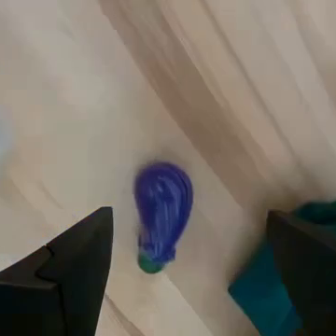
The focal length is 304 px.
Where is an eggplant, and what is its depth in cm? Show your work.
Position in the image: (161, 210)
Opposite edges: (163, 161), (163, 268)
Size in pixels = 268 - 161 = 107 px
Actual size: about 6.8 cm
Depth = focal length * actual size / size in pixels = 304 * 6.8 / 107 = 19.3 cm
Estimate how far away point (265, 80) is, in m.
0.186
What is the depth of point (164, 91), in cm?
18.8
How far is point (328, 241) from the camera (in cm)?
8.1
